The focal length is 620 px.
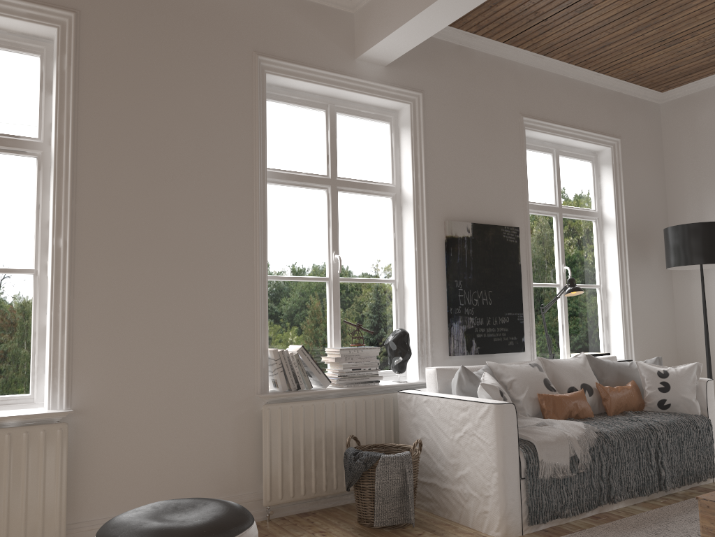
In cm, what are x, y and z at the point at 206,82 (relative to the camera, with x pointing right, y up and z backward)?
(-83, 102, -340)

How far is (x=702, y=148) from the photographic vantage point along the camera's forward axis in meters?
5.40

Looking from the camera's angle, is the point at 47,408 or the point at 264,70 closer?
the point at 47,408

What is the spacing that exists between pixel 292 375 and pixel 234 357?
14.1 inches

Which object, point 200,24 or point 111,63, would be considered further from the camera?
point 200,24

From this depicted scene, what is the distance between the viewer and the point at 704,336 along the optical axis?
5.34m

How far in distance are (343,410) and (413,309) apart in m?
0.88

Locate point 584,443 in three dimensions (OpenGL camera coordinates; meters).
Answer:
(1.19, -0.92, -3.24)

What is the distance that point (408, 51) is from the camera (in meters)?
4.19

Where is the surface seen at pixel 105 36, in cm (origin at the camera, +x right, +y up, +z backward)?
(-128, 118, -314)

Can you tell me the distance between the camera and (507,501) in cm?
296

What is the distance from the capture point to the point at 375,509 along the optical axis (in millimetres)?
3065

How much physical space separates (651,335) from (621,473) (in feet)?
7.58

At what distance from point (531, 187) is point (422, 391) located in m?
2.25

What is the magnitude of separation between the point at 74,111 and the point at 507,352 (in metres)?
3.09

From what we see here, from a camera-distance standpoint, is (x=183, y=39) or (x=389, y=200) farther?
(x=389, y=200)

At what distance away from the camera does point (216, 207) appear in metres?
3.37

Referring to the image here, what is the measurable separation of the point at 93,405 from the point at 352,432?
4.68ft

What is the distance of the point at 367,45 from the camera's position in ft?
12.6

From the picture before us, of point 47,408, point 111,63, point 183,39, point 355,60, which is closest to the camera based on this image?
point 47,408

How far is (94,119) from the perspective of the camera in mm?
3072

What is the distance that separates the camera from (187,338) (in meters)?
3.22

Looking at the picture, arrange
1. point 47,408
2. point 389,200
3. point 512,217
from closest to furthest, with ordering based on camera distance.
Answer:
point 47,408
point 389,200
point 512,217
